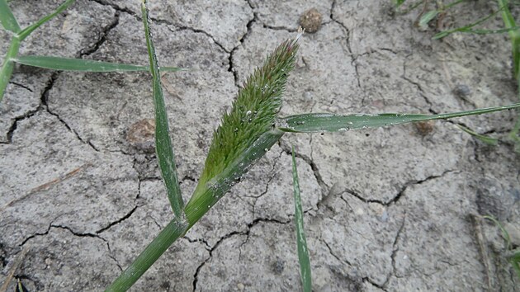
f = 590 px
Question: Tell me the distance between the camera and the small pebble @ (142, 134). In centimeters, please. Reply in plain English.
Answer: Its depth is about 15.4 centimeters.

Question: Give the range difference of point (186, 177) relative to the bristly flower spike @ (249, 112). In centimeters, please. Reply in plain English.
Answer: It's 4.6 centimeters farther away.

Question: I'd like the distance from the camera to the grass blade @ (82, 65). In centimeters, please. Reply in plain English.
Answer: Looks like 14.5 centimeters.

